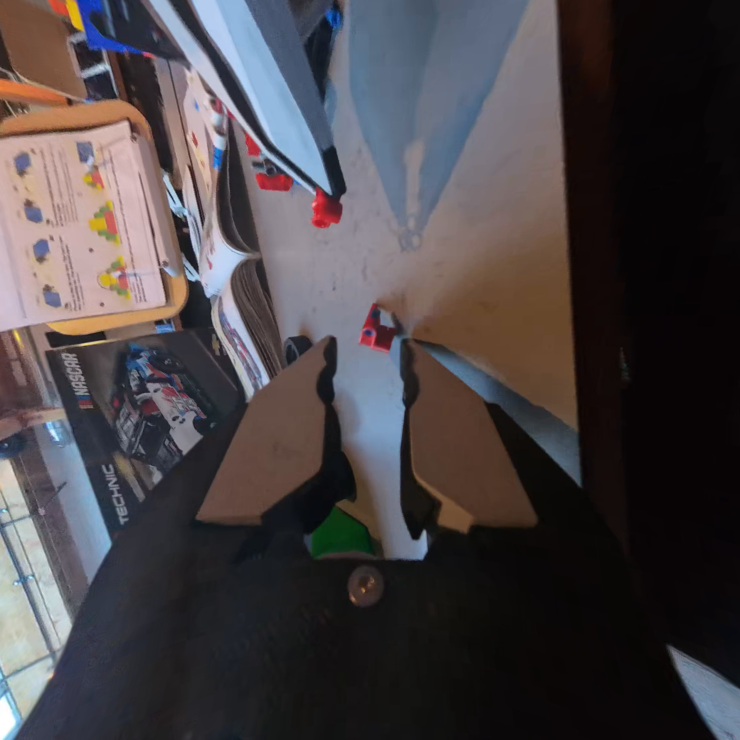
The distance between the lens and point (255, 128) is 10.6 cm.
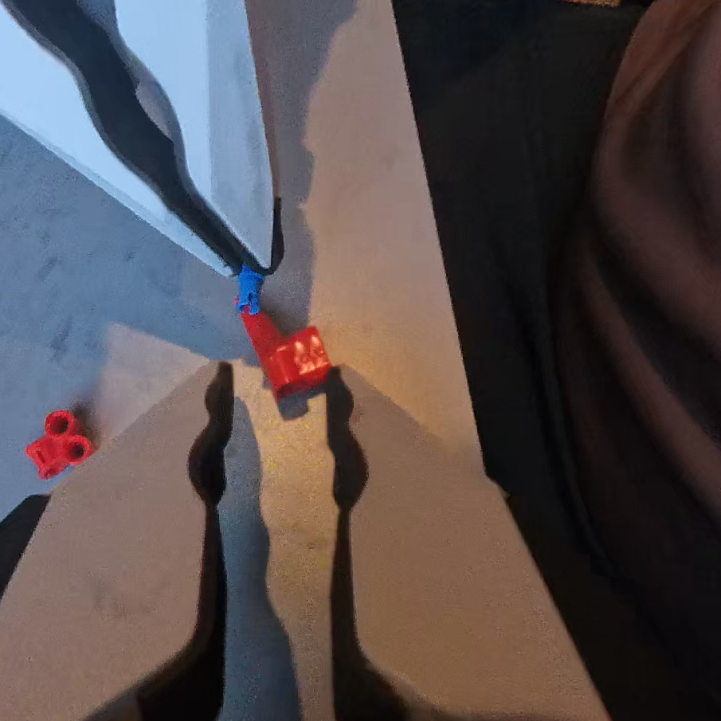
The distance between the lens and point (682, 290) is 19.3 cm.
